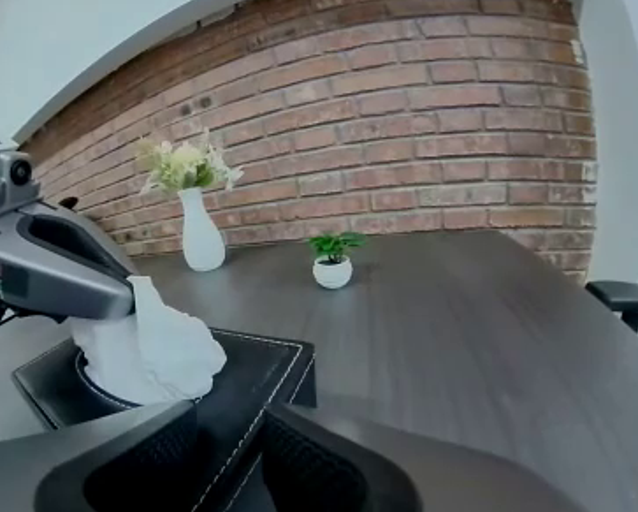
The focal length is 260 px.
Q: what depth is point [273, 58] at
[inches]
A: 24.4 inches.
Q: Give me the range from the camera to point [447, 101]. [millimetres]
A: 619 millimetres, roughly.
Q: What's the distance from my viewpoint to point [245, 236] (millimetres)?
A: That's 789 millimetres.
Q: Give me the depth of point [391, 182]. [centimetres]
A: It's about 69.7 centimetres away.
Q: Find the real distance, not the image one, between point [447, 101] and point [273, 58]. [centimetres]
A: That's roughly 44.8 centimetres.
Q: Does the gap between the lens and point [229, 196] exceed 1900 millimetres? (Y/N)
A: N.
